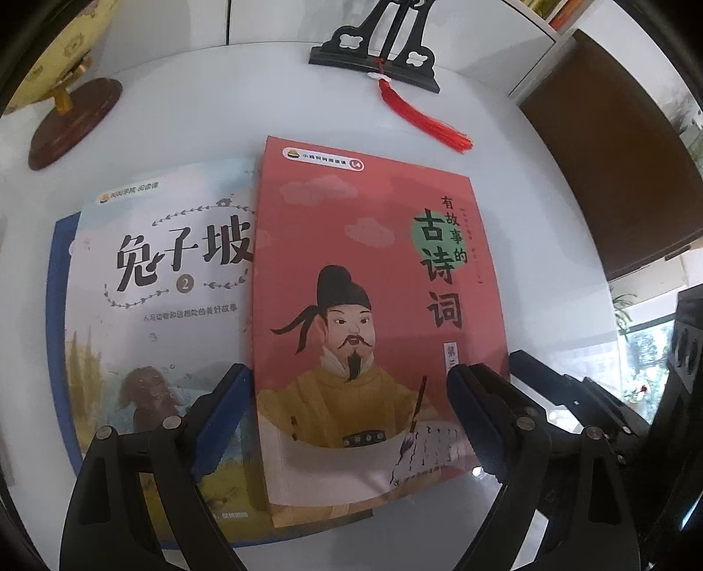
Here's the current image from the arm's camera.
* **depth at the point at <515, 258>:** 0.20 m
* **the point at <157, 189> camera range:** 0.13 m
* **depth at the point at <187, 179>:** 0.13 m
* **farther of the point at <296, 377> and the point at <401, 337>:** the point at <401, 337>
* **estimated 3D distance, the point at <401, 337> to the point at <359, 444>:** 0.06 m
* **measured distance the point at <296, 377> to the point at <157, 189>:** 0.14 m
